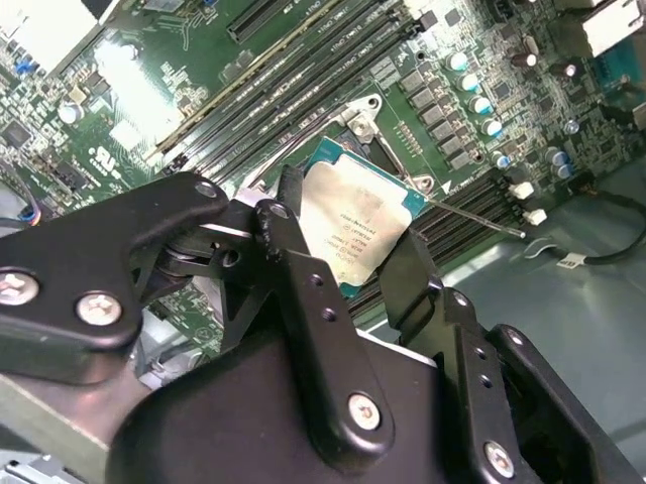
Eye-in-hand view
Range to the point at [62, 110] (inches)? Return JSON.
Answer:
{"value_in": 8.1}
Where in the image do you see the cpu, and how far from the camera (in inches)? Return JSON.
Answer:
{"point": [365, 202], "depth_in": 5.6}
